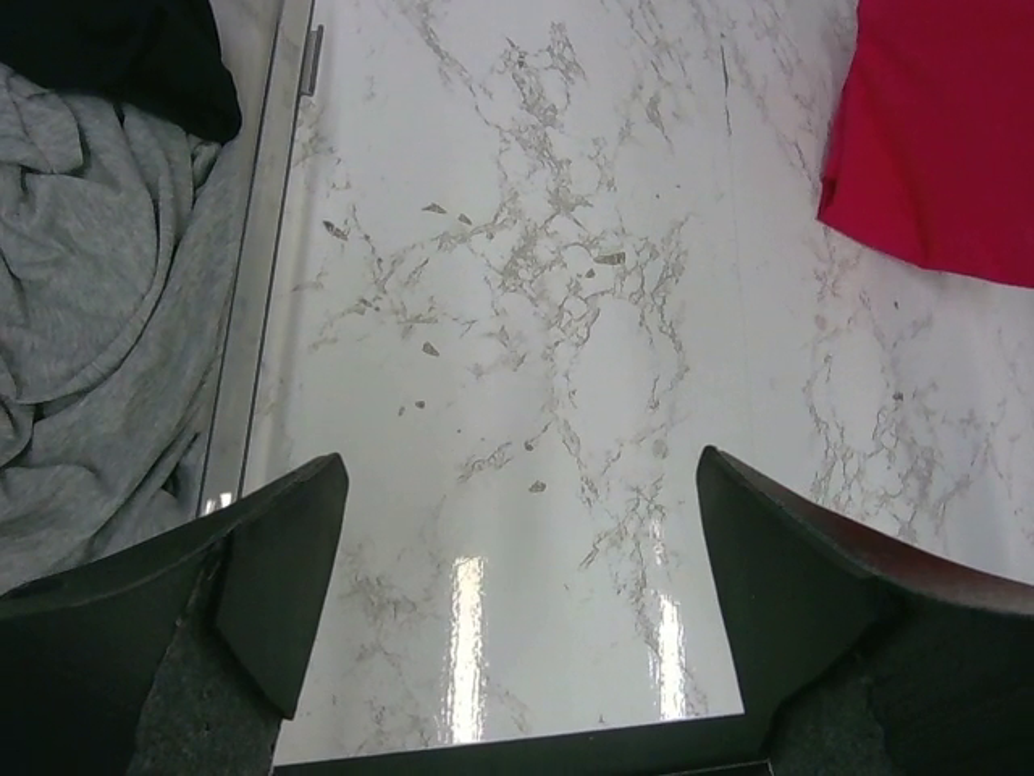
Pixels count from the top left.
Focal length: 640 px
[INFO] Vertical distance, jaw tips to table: 21.5 centimetres.
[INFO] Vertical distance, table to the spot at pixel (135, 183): 5.3 centimetres.
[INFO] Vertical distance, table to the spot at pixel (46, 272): 4.5 centimetres.
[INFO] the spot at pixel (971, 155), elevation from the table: 8.0 centimetres.
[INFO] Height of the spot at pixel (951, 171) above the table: 6.5 centimetres.
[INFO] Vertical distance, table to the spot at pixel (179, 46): 5.6 centimetres.
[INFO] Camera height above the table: 35.4 centimetres.
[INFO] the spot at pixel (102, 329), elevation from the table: 4.3 centimetres.
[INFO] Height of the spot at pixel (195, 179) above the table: 3.0 centimetres.
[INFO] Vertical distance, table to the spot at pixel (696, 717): 0.0 centimetres.
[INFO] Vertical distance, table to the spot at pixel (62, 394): 4.4 centimetres.
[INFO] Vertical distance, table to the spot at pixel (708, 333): 0.0 centimetres.
